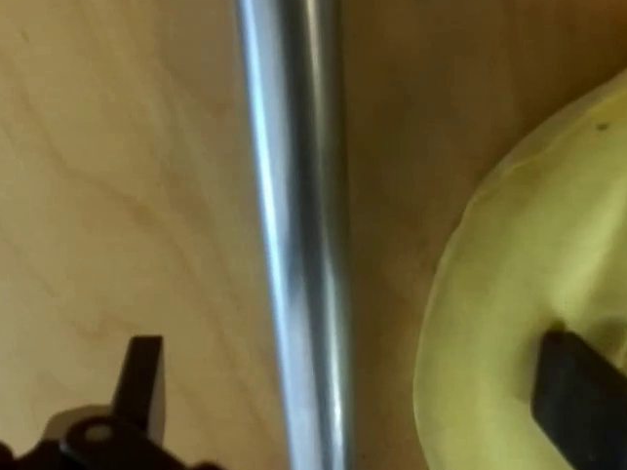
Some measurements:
1. Figure out the depth difference between the spot at pixel (404, 334) and the closer spot at pixel (621, 185)
Measure in inches. Answer in a sentence.
It's 2.1in deeper.
2. what is distance of the spot at pixel (370, 244) to the camera
Measure in inches. Tell me briefly.
About 7.3in from the camera.
3. Give me the range from the camera to the handle at (298, 209). Measure in inches. Tell me briefly.
Roughly 6.1in from the viewpoint.
4. how far the spot at pixel (415, 111) from the spot at pixel (48, 185)
Measure in inches. Answer in a sentence.
They're about 3.6in apart.
5. Judge whether the spot at pixel (415, 111) lies more than 10in away from the camera.
no
6. need distance the spot at pixel (355, 137) to the spot at pixel (43, 167)
Measure in inches. Tell me briefly.
3.0in or so.
7. If you measured straight from the handle at (298, 209) to the spot at pixel (621, 185) with a ruler, what would you get? Measure in inches. Tell me briefly.
Best guess: 2.4in.
